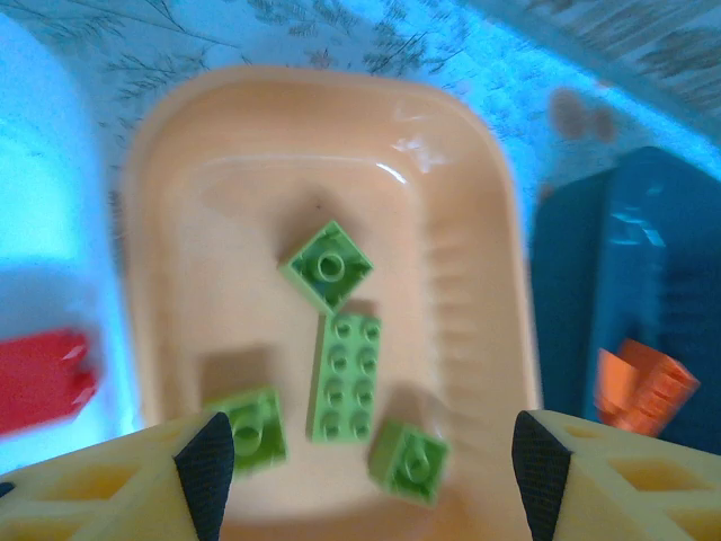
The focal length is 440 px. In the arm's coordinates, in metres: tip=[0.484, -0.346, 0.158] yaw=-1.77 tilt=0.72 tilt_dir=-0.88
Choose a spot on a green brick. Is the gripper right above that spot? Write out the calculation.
Green brick: at (409, 457)
Where the gripper would land: (240, 366)
Error right in the picture ≈ 0.079 m
Error up in the picture ≈ -0.049 m
Picture right, in the arm's axes = (cos(yaw), sin(yaw)) = (cos(-1.77), sin(-1.77)) = (-0.198, -0.980)
Picture up, in the arm's axes = (-sin(yaw), cos(yaw)) = (0.980, -0.198)
Move = error right × picture right + error up × picture up = 0.079 × (-0.198, -0.980) + (-0.049) × (0.980, -0.198) = (-0.064, -0.068) m
Goal = tip + move = (0.484, -0.346) + (-0.064, -0.068) = (0.420, -0.414) m
Distance to move = √((-0.064)² + (-0.068)²) = 0.093 m
Lined up (within 0.02 m)? 0.093 ≥ 0.02, so no
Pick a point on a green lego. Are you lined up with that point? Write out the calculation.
Green lego: at (327, 269)
Where the gripper would land: (240, 366)
Error right in the picture ≈ 0.036 m
Error up in the picture ≈ 0.045 m
Picture right, in the arm's axes = (cos(yaw), sin(yaw)) = (cos(-1.77), sin(-1.77)) = (-0.198, -0.980)
Picture up, in the arm's axes = (-sin(yaw), cos(yaw)) = (0.980, -0.198)
Move = error right × picture right + error up × picture up = 0.036 × (-0.198, -0.980) + 0.045 × (0.980, -0.198) = (0.037, -0.044) m
Goal = tip + move = (0.484, -0.346) + (0.037, -0.044) = (0.521, -0.390) m
Distance to move = √(0.037² + (-0.044)²) = 0.057 m
Lined up (within 0.02 m)? 0.057 ≥ 0.02, so no
